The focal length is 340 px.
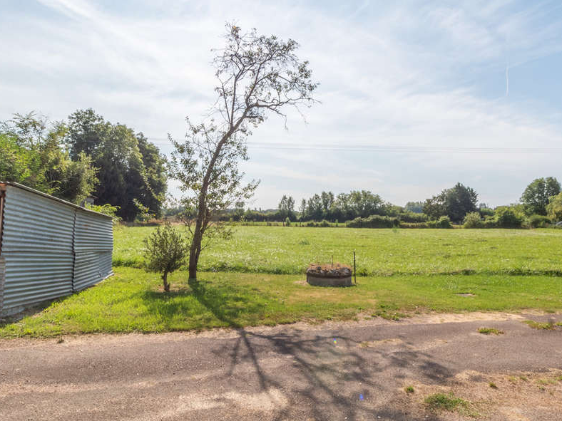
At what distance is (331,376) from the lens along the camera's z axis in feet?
17.4

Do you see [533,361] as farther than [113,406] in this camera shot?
Yes

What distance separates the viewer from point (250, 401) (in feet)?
14.7

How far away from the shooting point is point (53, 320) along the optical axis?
814cm

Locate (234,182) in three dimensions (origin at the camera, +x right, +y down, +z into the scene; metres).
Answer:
(-2.04, -1.19, 15.29)

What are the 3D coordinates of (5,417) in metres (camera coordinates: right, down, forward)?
(-3.29, 2.49, 4.11)

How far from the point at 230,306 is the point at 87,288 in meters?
6.10

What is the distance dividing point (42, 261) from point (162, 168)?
22.0ft

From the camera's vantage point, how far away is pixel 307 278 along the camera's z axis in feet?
48.6

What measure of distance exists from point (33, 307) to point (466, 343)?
426 inches

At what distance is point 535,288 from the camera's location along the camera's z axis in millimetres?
13852

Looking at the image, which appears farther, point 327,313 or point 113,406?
point 327,313

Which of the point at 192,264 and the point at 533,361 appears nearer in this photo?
the point at 533,361

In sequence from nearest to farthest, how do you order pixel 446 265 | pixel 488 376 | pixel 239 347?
1. pixel 488 376
2. pixel 239 347
3. pixel 446 265

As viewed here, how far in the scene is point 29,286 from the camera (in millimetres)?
9265

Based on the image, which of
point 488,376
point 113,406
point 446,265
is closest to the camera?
point 113,406

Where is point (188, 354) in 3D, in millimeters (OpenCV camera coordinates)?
(-1708, 2709, 6313)

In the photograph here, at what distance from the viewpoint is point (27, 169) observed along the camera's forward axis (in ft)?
65.9

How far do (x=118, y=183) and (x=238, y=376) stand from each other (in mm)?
53411

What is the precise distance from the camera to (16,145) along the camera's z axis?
21.0 metres

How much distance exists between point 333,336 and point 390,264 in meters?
14.6

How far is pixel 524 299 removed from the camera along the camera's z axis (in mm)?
11549

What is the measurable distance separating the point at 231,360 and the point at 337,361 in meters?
1.90
